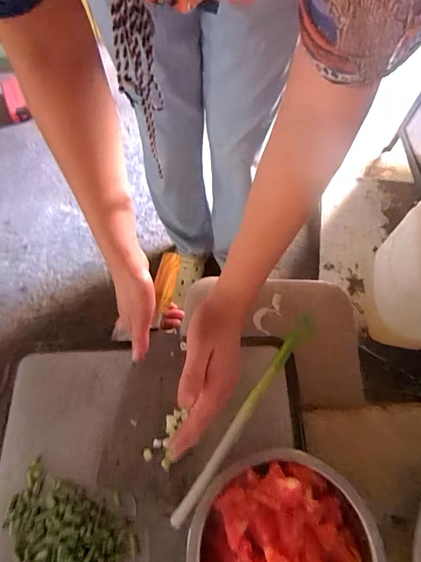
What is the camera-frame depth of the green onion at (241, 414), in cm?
42.1
